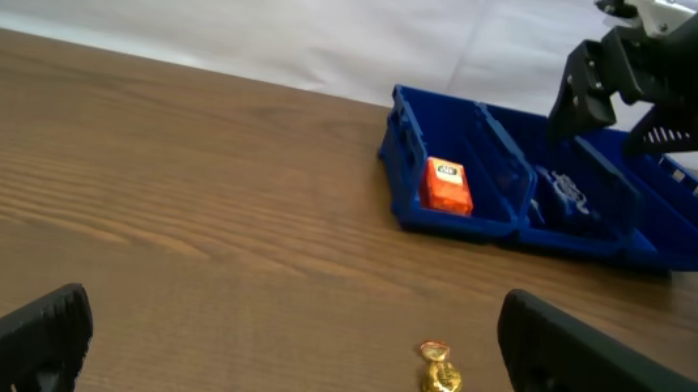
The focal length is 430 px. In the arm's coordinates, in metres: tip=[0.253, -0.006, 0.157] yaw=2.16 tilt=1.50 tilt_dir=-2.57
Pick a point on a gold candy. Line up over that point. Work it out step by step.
Gold candy: at (441, 367)
Going straight down, the gripper lands: below the image
Error right in the image ≈ 0.125 m
Error up in the image ≈ 0.103 m
Image right, in the arm's axes = (cos(yaw), sin(yaw)) = (cos(2.16), sin(2.16)) = (-0.556, 0.831)
Image up, in the arm's axes = (-sin(yaw), cos(yaw)) = (-0.831, -0.556)
Move = error right × image right + error up × image up = 0.125 × (-0.556, 0.831) + 0.103 × (-0.831, -0.556) = (-0.155, 0.047) m
New position = tip + move = (0.253, -0.006) + (-0.155, 0.047) = (0.098, 0.041) m
Distance to move = √((-0.155)² + 0.047²) = 0.162 m
Lined up before moving (within 0.02 m)? 0.162 ≥ 0.02, so no
